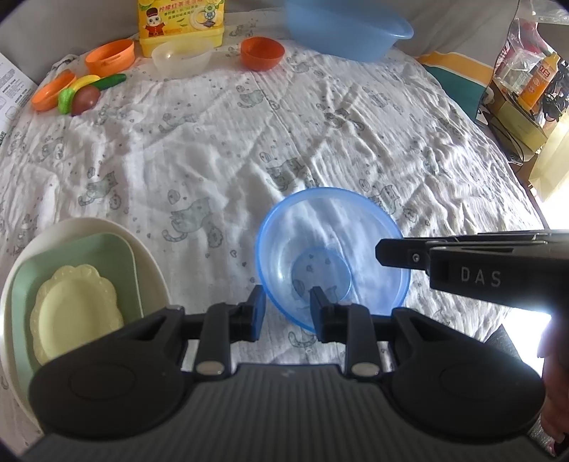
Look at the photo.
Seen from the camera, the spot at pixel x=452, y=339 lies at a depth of 0.065 metres.
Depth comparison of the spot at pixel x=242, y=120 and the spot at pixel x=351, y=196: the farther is the spot at pixel x=242, y=120.
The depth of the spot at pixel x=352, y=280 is 0.208 metres.
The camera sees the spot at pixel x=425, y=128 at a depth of 0.336 metres.
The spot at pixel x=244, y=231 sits 0.213 metres from the camera.
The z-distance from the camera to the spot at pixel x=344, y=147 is 0.281 metres.
